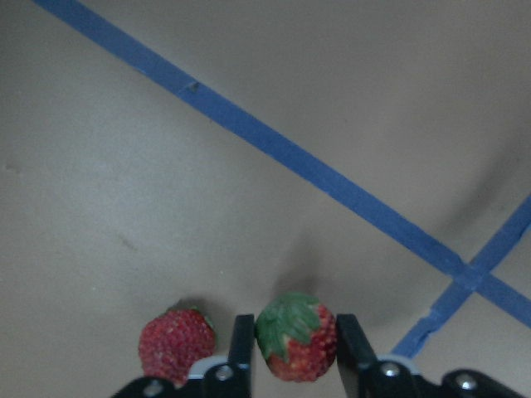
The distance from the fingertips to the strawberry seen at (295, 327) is 2.8 cm.
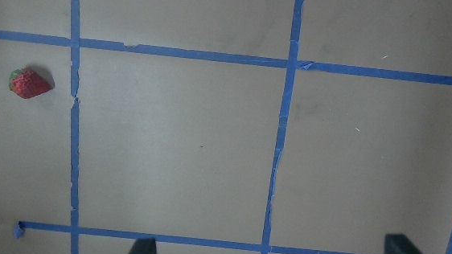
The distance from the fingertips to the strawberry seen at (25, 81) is 35.1 cm.
